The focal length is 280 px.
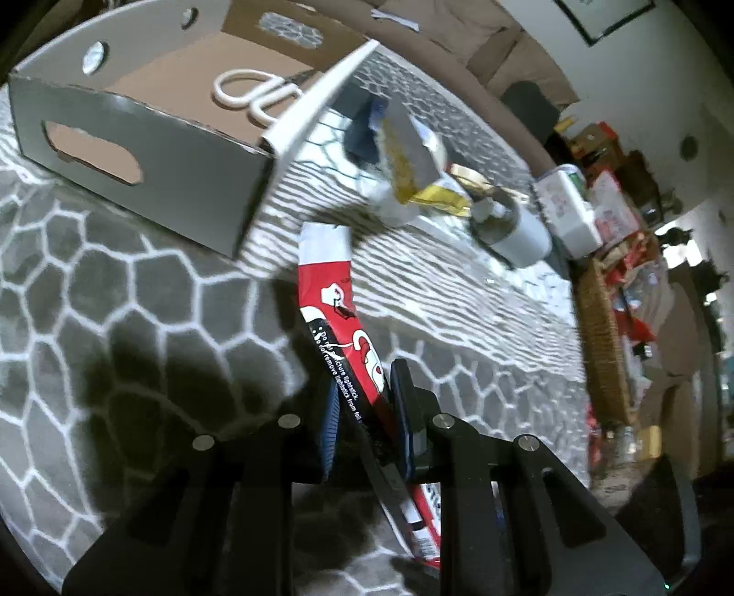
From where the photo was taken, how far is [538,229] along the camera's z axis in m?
0.244

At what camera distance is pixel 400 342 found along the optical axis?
0.158 metres

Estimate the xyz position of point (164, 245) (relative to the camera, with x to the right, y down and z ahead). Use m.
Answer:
(-0.090, -0.022, 0.102)

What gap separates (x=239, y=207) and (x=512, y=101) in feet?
5.491

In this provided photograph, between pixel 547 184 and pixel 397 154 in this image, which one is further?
pixel 547 184

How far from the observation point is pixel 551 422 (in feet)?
0.762

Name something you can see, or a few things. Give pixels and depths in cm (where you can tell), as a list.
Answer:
- wicker basket (601, 339): 32.0 cm
- open cardboard box (152, 151): 6.6 cm
- yellow wrapper (408, 179): 10.1 cm
- grey cloth (115, 294)
- grey cylinder (514, 229): 22.8 cm

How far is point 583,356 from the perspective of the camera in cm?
35.1

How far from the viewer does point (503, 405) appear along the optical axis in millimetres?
192

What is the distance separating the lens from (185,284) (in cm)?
10.4

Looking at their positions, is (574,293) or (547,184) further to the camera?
(547,184)

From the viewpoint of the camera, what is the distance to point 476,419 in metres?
0.170

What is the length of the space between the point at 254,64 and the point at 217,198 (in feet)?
0.677

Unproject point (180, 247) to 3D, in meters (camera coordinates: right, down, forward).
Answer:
(-0.084, -0.022, 0.107)

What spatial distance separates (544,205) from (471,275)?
1.359 feet

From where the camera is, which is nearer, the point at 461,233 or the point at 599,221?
the point at 461,233

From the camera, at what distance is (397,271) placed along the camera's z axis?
17.7 centimetres
